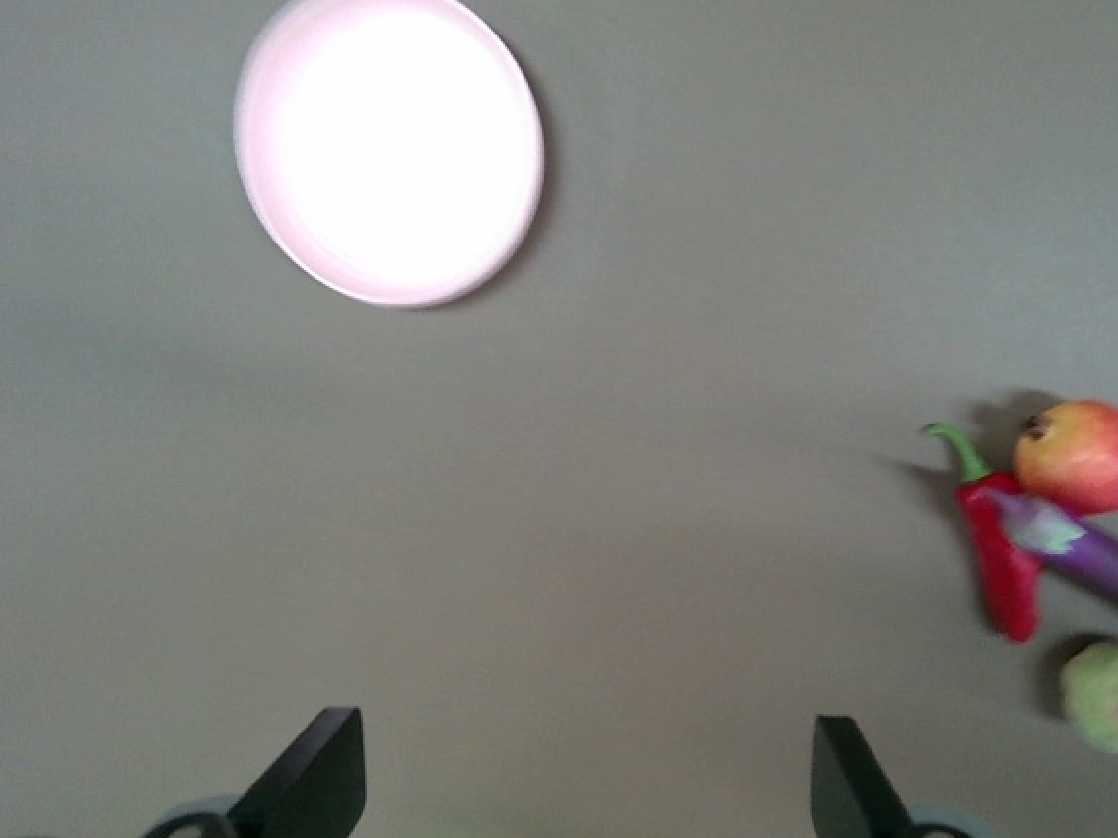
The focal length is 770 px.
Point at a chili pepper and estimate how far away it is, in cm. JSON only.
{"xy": [1006, 568], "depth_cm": 53.2}
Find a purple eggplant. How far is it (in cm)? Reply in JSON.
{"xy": [1071, 545], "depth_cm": 49.2}
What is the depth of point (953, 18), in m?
0.482
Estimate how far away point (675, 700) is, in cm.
60.5
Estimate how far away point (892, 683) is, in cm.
59.5
